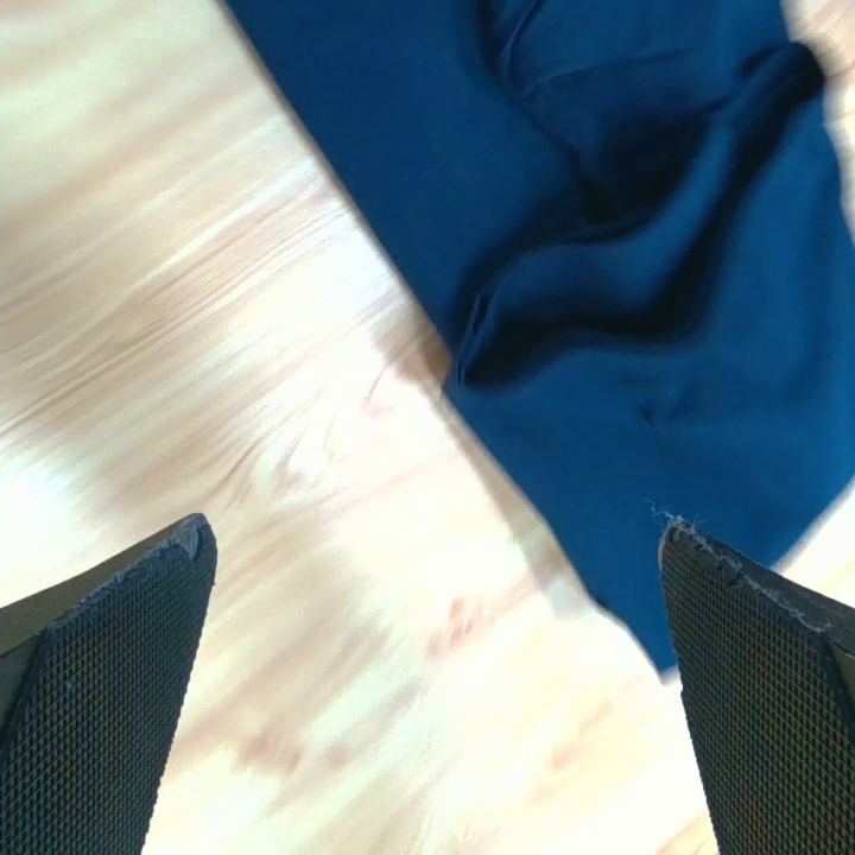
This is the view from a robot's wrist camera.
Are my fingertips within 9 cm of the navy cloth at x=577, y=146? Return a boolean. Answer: false
